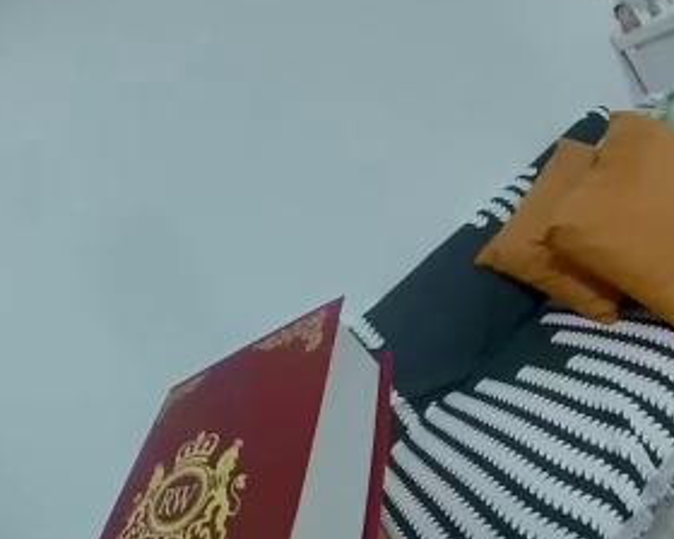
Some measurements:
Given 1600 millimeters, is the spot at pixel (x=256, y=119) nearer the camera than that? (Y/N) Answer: Y
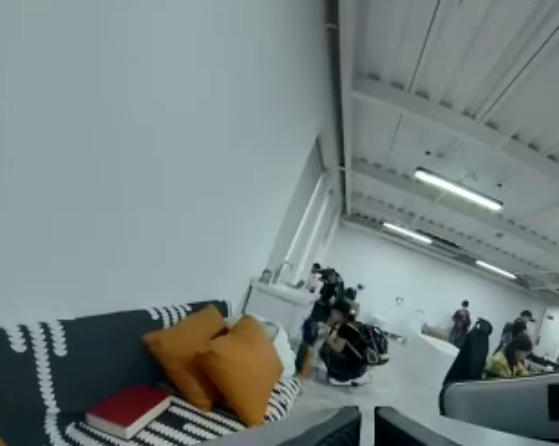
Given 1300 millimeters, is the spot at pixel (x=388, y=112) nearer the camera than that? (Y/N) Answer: N
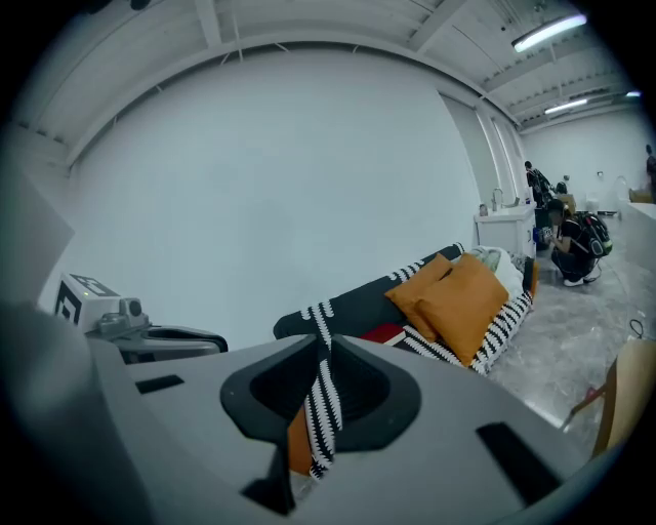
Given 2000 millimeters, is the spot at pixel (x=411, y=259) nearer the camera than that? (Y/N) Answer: Y
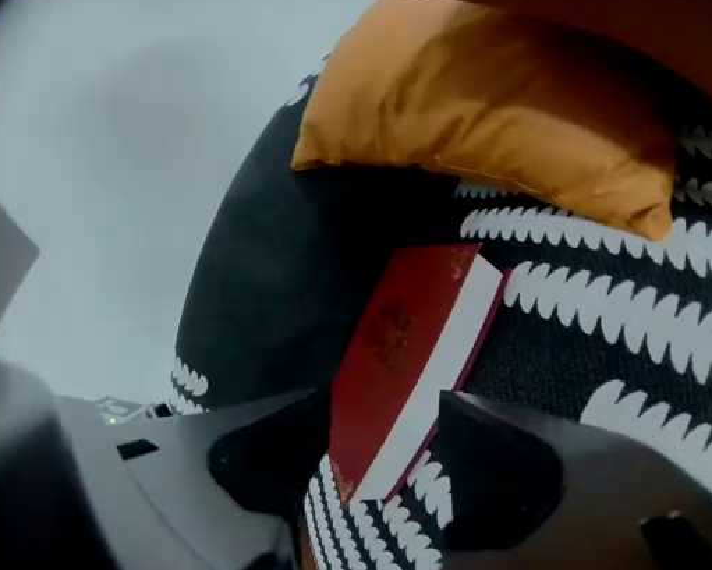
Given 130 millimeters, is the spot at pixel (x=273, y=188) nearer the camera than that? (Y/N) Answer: N
